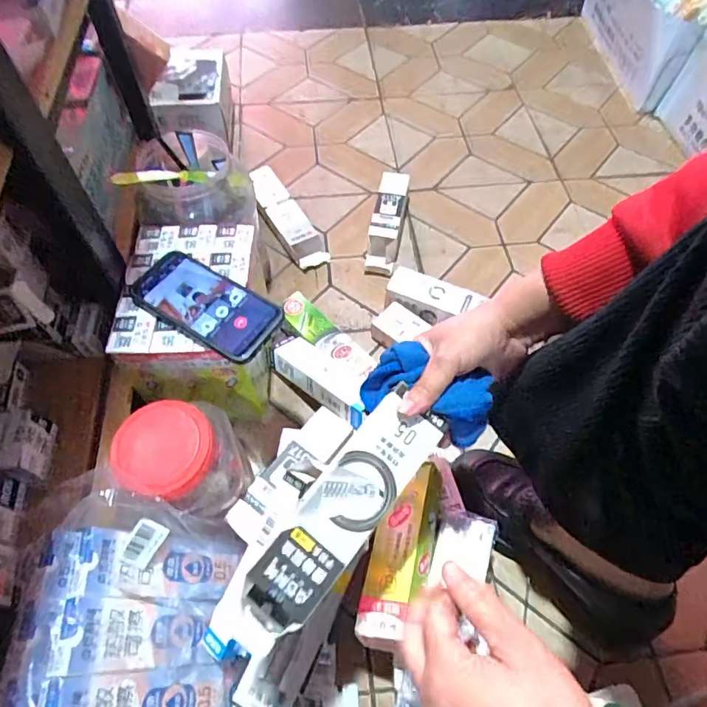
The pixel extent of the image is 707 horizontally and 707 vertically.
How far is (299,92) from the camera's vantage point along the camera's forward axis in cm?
105.8

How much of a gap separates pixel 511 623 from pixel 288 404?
1.487 feet

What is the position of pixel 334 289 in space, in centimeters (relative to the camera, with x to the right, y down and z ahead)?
(-2.9, -10.0, 78.1)

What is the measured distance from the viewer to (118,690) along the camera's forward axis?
1.303 ft

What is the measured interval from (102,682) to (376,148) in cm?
90.9

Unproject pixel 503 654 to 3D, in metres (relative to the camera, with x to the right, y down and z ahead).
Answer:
(0.078, 0.156, 0.258)

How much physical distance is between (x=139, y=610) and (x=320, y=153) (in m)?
0.813

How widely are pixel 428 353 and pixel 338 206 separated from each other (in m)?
0.548

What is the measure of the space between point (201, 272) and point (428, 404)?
0.301m

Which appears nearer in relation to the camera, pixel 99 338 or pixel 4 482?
pixel 4 482

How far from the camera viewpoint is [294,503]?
49.5cm

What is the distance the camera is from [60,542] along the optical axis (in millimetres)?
427

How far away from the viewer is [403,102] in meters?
1.051

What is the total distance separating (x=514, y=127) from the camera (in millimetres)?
984

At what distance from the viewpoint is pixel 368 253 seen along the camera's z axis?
0.812 m

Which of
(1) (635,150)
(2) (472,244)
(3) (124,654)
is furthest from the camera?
(1) (635,150)

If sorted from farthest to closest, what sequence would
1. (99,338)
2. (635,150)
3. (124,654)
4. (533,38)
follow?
(533,38) → (635,150) → (99,338) → (124,654)

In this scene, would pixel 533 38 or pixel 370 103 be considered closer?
pixel 370 103

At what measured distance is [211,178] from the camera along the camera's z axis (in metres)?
0.623

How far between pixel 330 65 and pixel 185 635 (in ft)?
3.563

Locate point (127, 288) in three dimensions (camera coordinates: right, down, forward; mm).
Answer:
(-248, -72, 548)

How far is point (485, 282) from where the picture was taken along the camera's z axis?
797 millimetres

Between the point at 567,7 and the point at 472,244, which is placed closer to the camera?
the point at 472,244
